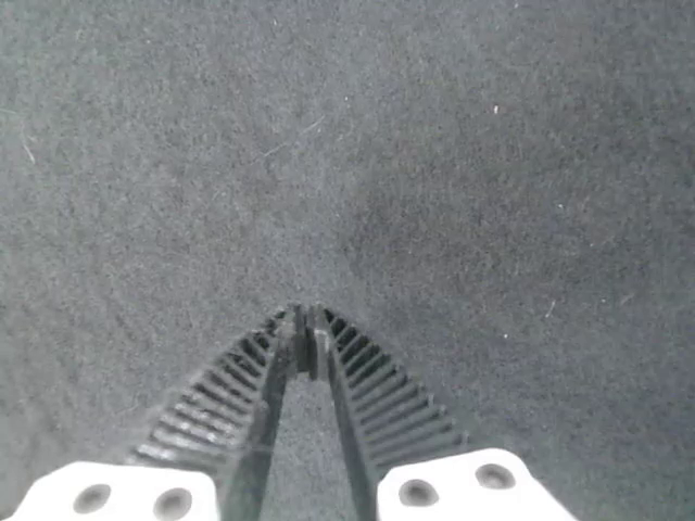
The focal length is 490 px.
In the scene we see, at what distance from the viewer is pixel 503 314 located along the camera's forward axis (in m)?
0.138

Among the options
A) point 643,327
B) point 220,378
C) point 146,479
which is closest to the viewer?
point 146,479

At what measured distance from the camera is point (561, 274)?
134mm

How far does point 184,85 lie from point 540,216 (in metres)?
0.109

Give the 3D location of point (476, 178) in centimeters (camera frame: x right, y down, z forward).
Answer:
(3.7, -2.1, 13.6)

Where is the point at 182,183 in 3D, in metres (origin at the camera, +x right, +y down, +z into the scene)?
(-0.048, -0.021, 0.151)

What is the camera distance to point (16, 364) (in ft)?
0.551

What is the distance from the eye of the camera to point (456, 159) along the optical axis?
0.136 metres

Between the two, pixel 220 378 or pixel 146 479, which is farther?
pixel 220 378

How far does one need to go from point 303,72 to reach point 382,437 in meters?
0.102

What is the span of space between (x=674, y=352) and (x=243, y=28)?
0.149 m

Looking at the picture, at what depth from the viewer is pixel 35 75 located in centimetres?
15.6

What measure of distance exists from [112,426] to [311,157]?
0.110 meters

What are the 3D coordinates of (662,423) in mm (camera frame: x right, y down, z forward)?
(87, 46, 134)

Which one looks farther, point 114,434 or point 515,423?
point 114,434

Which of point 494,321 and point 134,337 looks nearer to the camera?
point 494,321

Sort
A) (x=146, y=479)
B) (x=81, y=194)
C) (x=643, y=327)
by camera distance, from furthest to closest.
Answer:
(x=81, y=194)
(x=643, y=327)
(x=146, y=479)

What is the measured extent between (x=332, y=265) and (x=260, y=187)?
0.105ft

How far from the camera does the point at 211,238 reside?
15.1cm

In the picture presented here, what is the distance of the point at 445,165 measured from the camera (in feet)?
0.449

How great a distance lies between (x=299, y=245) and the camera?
146 mm

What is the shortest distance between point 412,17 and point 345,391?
0.100 meters

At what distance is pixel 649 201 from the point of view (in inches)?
5.07
